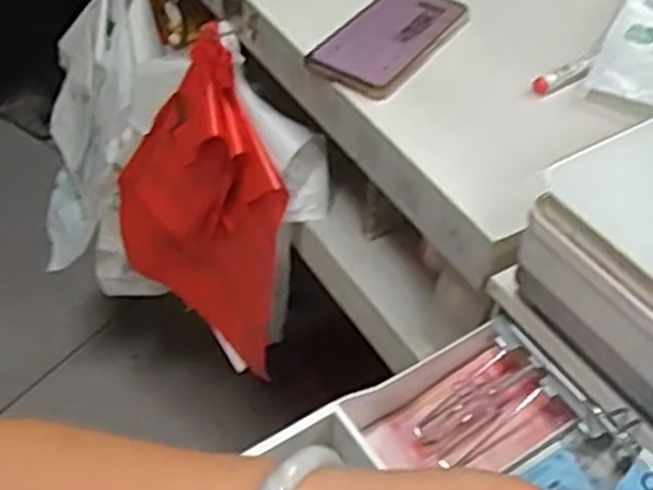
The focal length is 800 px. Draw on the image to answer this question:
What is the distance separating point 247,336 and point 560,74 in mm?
439

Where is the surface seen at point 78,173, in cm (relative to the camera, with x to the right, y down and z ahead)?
(-33.8, -9.7, 109.9)

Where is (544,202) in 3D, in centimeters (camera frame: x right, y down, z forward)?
(12.7, -2.5, 46.7)

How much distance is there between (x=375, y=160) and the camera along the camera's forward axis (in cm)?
62.7

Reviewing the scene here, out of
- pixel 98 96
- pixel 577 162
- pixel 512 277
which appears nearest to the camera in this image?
pixel 577 162

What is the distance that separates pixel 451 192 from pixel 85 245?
2.411ft

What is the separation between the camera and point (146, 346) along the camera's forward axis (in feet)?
4.600

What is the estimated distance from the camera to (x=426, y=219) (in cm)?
58.4

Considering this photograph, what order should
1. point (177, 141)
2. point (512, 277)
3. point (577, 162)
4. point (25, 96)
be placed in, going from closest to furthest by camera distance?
point (577, 162), point (512, 277), point (177, 141), point (25, 96)

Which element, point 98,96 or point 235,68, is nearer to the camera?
point 235,68

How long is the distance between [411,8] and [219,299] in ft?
1.322

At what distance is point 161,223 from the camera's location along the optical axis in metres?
0.947

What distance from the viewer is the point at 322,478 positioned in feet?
1.020

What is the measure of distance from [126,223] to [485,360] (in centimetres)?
57.3

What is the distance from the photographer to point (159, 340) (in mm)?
1390

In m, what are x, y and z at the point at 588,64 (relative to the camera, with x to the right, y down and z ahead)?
(0.214, -0.148, 0.652)

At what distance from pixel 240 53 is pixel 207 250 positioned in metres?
0.253

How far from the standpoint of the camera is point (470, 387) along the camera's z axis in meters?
0.543

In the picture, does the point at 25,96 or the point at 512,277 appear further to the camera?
the point at 25,96

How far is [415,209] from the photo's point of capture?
1.941 feet

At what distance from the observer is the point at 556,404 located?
1.782 feet

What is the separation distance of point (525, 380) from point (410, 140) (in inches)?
7.45

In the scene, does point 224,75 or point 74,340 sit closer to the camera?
point 224,75
